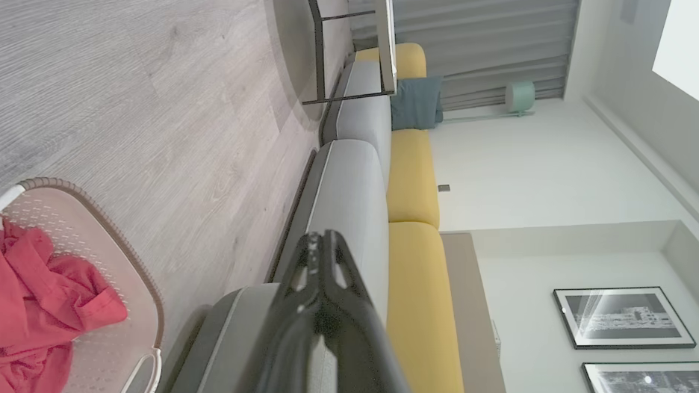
**Question:** distance camera the spot at pixel <68, 243>
1. 0.24 meters
2. 0.44 meters
**Answer:** 2.

**Question:** distance camera the spot at pixel <122, 278>
1. 0.48 meters
2. 0.05 meters
3. 0.11 meters
4. 0.23 meters
**Answer:** 1.

**Question:** distance camera the spot at pixel <622, 361>
1. 0.57 meters
2. 1.06 meters
3. 1.99 meters
**Answer:** 3.

**Question:** distance camera the spot at pixel <567, 111>
1. 2.68 meters
2. 4.09 meters
**Answer:** 2.

